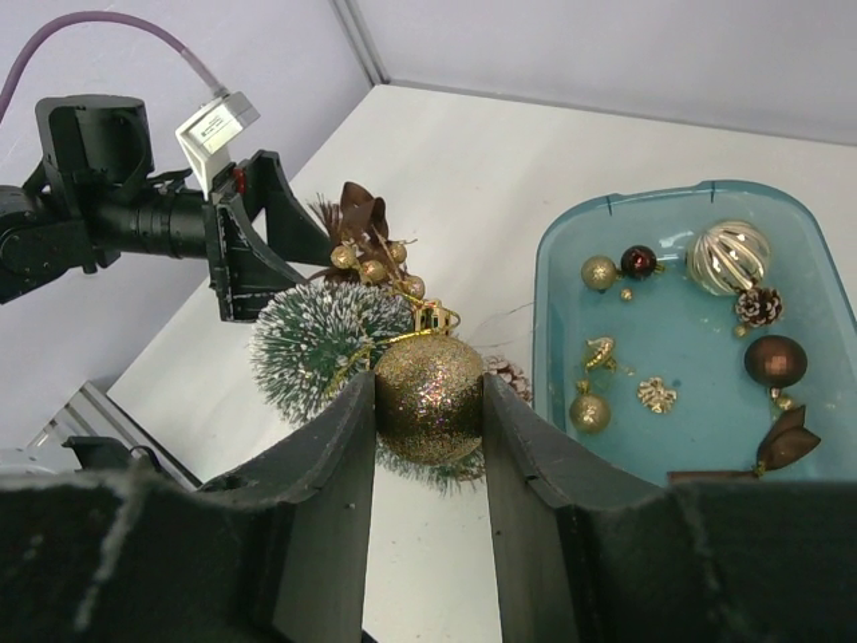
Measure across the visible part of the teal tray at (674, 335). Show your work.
Physical size ~ 27.6 cm
Edges: (694, 186), (694, 469)
Apparent size = 469 - 186 = 283 px
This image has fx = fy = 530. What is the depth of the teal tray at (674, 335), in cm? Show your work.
Depth = focal length * physical size / apparent size = 530 * 27.6 / 283 = 51.7 cm
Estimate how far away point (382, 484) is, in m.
0.554
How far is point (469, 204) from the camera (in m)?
0.731
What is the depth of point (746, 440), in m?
0.461
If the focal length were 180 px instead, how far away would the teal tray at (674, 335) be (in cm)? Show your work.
Depth = focal length * physical size / apparent size = 180 * 27.6 / 283 = 17.6 cm
